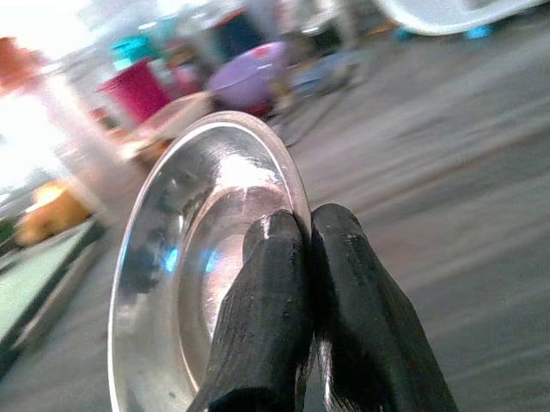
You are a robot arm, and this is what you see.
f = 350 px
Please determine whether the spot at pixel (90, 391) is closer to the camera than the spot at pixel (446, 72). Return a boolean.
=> true
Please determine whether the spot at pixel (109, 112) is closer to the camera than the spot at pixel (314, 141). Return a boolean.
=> false
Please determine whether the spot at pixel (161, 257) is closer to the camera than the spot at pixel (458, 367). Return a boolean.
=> false
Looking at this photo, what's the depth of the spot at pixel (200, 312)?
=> around 17.2 cm
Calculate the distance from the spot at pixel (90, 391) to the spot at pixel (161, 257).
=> around 14.3 cm
